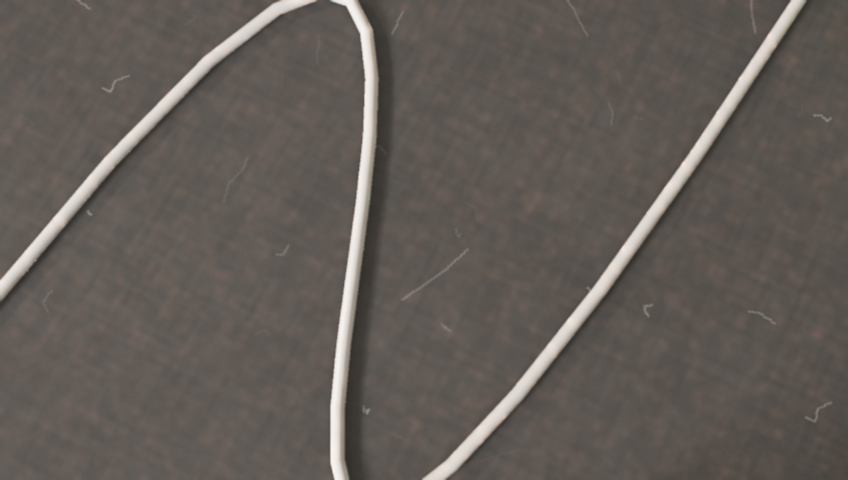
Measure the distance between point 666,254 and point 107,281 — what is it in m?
0.18

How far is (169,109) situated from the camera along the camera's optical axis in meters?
0.47

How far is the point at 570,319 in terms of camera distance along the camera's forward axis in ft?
1.46

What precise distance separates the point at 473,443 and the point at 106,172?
0.494 feet

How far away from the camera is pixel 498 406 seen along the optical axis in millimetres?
435

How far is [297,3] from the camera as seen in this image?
19.07 inches

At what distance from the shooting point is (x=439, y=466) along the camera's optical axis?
428 mm

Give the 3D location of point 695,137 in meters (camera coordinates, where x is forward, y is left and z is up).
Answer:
(0.473, -0.092, 0.035)

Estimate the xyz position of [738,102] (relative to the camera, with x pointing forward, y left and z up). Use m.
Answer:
(0.474, -0.107, 0.047)

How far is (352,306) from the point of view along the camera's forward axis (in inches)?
17.54

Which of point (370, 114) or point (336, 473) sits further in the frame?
point (370, 114)

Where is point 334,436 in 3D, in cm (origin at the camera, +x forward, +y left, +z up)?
(43.0, 2.8, -6.1)

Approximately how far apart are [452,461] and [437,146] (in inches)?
4.25

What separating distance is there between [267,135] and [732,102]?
0.16 m

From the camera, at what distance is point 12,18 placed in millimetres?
484

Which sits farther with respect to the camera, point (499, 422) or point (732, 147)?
point (732, 147)

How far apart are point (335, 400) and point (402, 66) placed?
0.396 ft

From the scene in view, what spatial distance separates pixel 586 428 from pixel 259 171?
0.449 ft

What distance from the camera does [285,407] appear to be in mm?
438

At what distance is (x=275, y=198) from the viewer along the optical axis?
0.46 meters
